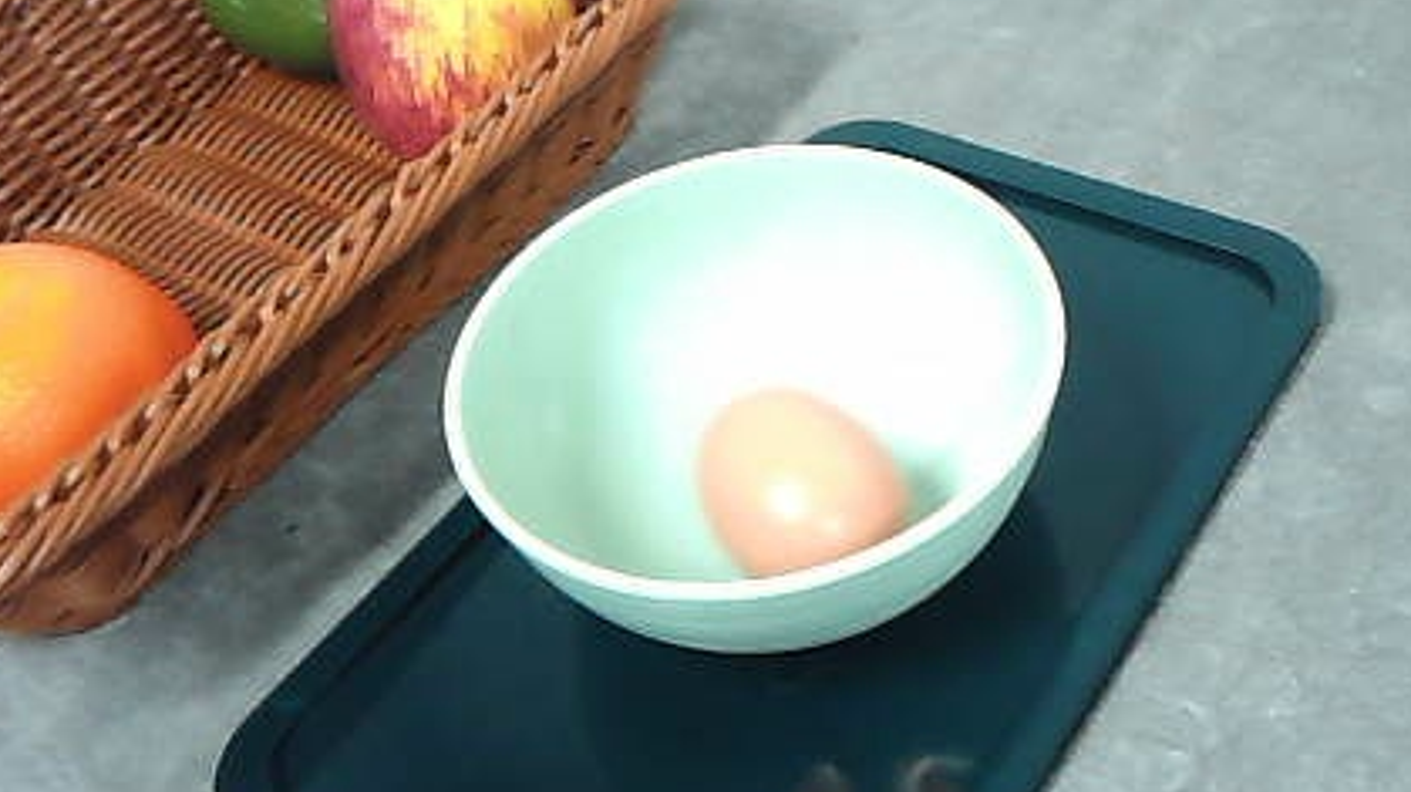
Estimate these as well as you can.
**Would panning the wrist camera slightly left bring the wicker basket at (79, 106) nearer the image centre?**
Yes

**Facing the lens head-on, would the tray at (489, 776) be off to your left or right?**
Right

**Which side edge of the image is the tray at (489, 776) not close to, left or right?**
Right

